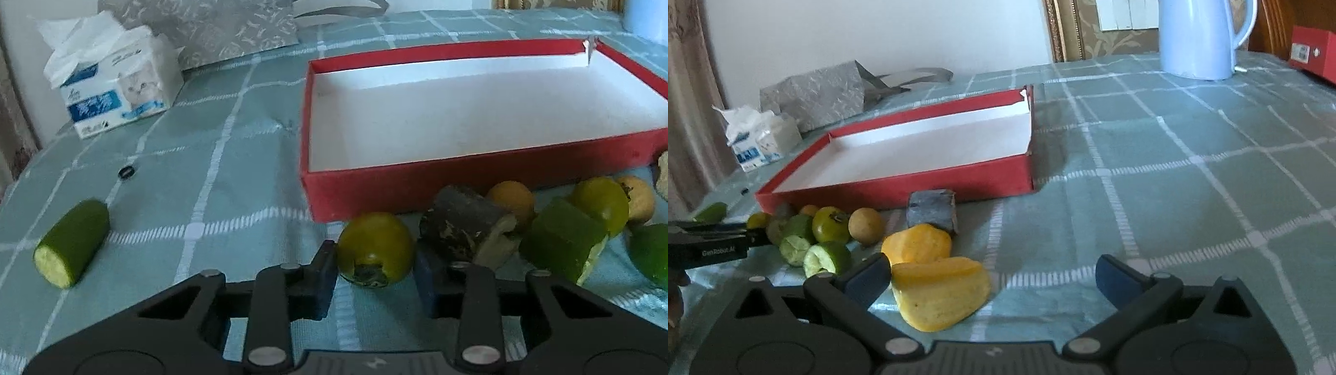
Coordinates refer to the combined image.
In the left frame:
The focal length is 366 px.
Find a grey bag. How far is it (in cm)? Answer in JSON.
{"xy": [213, 13], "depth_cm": 43.1}
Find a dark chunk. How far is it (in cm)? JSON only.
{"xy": [464, 223], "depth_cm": 15.3}
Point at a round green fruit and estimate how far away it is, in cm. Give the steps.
Position in the image: (376, 250)
Endpoints: (374, 213), (377, 287)
Size in pixels = sqrt((377 - 374)^2 + (287 - 213)^2) = 74 px
Real size ≈ 3.1 cm
Depth = focal length * real size / size in pixels = 366 * 3.1 / 74 = 15.3 cm
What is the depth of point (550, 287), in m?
0.084
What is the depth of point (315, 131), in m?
0.279
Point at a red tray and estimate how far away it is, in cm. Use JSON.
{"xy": [506, 174], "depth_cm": 19.4}
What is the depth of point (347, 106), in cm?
31.3
